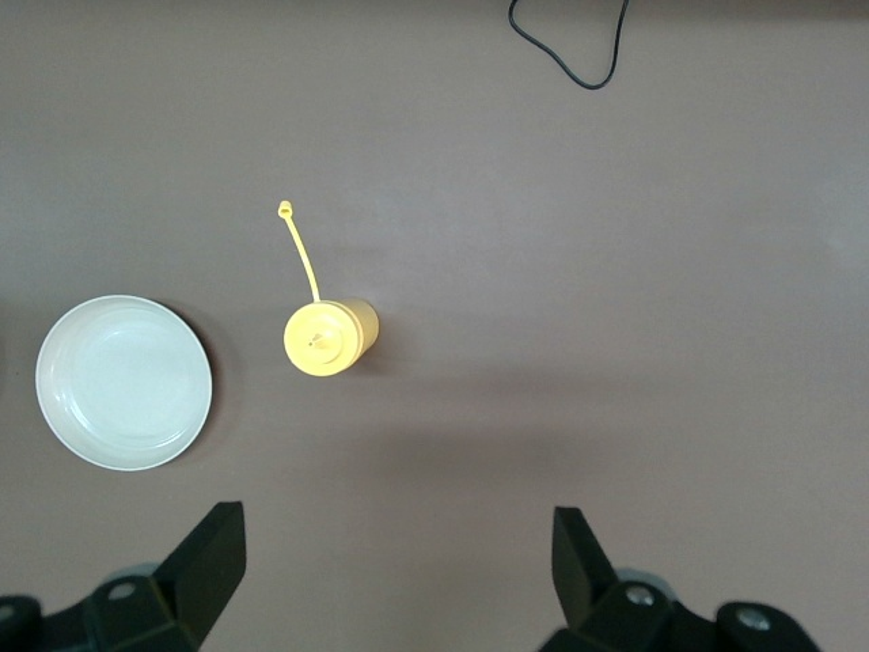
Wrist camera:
Q: How far would my fingertips travel in a straight line to get to the yellow squeeze bottle seen at (327, 336)? In millimeters, please. Tell me briefly.
A: 276 millimeters from the fingertips.
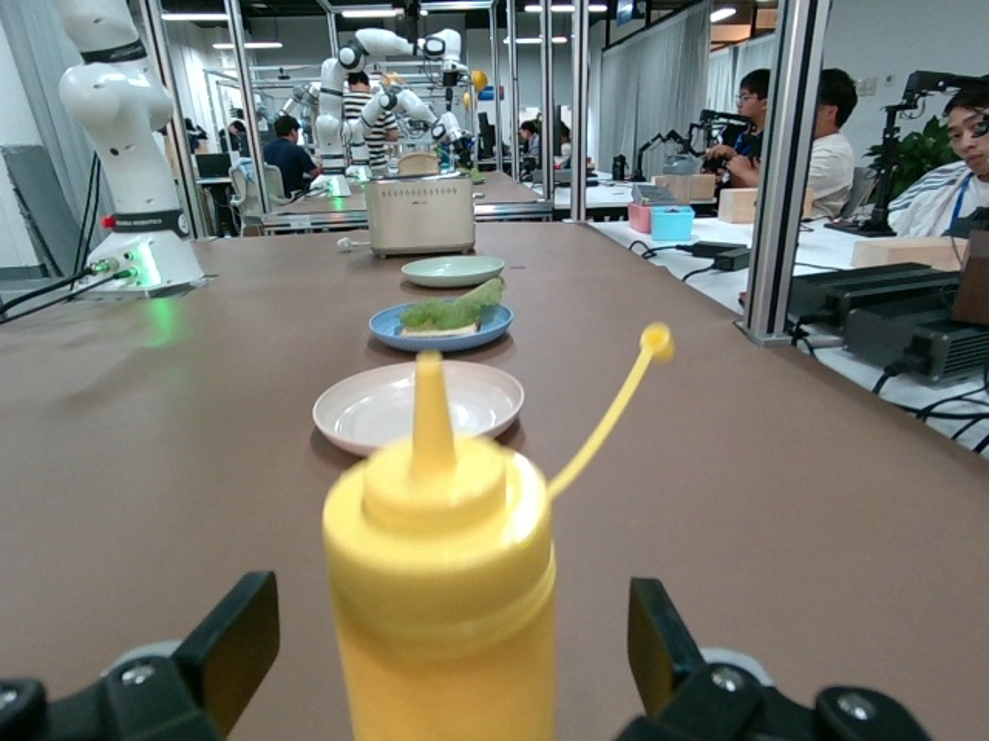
Q: How far would my fingertips travel in a straight line to get to the bottle seen at (441, 579)? In millimeters, please. Tell me briefly.
A: 19 millimeters from the fingertips.
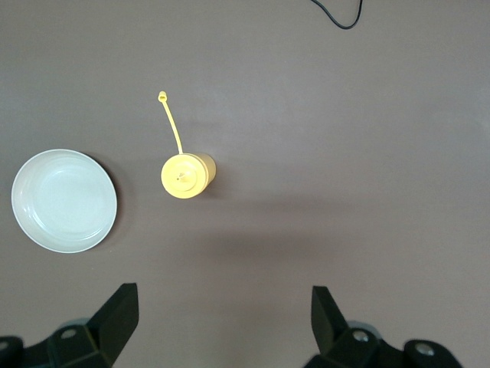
Q: How far would my fingertips travel in a straight line to get to the yellow squeeze bottle seen at (186, 175)? In millimeters, please. Tell me briefly.
A: 253 millimeters from the fingertips.
